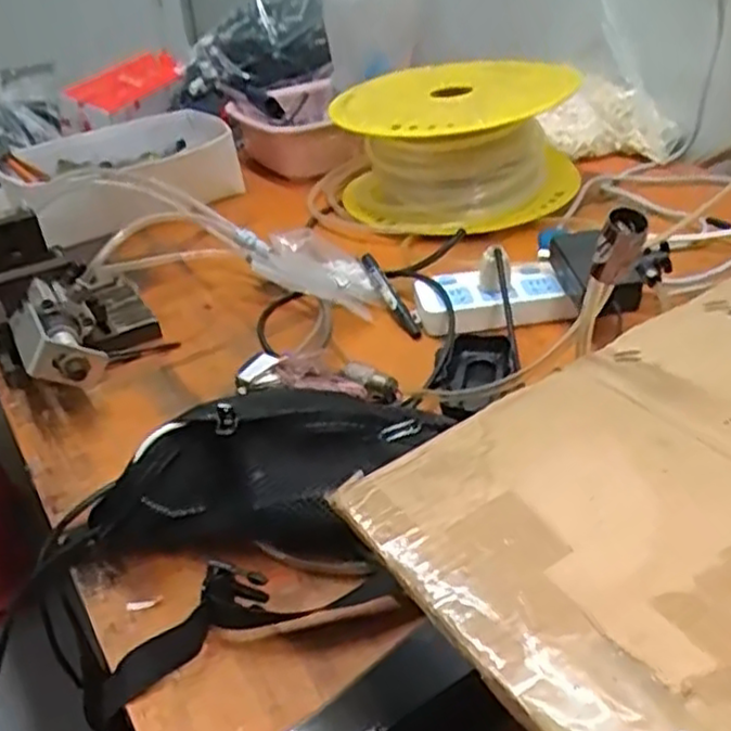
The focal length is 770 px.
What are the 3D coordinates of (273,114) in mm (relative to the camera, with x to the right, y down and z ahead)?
(-132, -362, 1111)

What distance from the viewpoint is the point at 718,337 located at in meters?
0.44

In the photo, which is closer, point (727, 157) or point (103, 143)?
point (727, 157)

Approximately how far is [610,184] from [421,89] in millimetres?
275

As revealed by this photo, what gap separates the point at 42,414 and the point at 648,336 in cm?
52.5

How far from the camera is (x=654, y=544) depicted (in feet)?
1.02

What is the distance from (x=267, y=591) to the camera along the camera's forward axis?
478 mm

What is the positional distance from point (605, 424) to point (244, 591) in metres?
0.24

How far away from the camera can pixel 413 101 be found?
956 mm

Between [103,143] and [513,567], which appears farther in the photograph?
[103,143]

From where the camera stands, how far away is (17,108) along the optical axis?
4.583 ft

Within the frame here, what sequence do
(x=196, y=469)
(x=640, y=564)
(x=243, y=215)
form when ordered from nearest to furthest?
(x=640, y=564), (x=196, y=469), (x=243, y=215)

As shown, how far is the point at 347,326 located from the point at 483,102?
0.34m

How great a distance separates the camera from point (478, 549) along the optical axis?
32.6 cm

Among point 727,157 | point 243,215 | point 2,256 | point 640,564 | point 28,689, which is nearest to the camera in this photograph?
point 640,564

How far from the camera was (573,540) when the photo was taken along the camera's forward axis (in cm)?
31.9

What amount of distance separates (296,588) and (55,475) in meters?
0.24

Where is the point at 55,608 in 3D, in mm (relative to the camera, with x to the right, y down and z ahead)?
(-240, 189, 598)

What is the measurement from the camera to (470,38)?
1289 millimetres

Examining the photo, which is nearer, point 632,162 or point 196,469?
point 196,469

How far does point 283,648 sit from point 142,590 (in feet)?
0.35

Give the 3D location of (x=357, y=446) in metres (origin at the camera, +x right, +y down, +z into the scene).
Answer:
(-0.005, 0.053, 0.510)

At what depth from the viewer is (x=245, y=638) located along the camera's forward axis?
1.525 ft
